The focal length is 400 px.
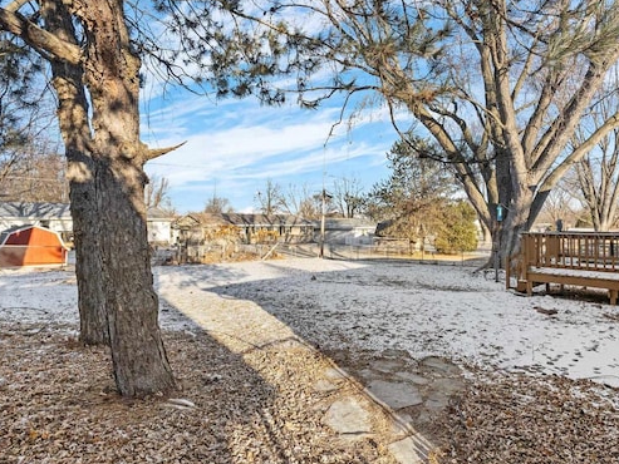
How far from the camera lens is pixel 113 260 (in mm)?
2798

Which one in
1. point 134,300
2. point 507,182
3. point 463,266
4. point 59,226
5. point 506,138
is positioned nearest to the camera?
point 134,300

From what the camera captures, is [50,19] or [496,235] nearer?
[50,19]

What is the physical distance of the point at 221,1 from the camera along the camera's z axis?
13.9 ft

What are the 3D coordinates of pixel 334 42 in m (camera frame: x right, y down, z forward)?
(0.29, -2.13, 4.43)

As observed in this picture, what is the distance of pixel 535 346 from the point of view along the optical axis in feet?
14.2

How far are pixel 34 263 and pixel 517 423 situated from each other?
52.7 feet

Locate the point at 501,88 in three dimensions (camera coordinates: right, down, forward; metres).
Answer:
(4.77, -3.57, 9.72)

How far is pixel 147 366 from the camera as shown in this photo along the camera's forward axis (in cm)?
294

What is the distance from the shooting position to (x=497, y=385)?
3.25 meters

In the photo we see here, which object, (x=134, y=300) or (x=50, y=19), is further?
(x=50, y=19)

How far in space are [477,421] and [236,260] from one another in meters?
14.9

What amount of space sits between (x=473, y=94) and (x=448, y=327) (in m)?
9.01

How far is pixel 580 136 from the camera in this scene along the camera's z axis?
1703 cm

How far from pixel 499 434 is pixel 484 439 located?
131 millimetres

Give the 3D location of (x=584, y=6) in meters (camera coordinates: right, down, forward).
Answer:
(2.69, -2.20, 3.77)

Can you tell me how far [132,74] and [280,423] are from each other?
2.65 metres

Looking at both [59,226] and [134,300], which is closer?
[134,300]

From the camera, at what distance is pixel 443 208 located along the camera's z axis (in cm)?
2121

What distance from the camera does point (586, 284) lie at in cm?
672

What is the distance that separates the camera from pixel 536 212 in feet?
39.0

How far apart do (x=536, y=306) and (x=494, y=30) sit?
4.41 meters

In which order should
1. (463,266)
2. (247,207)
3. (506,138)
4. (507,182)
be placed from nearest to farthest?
1. (506,138)
2. (507,182)
3. (463,266)
4. (247,207)
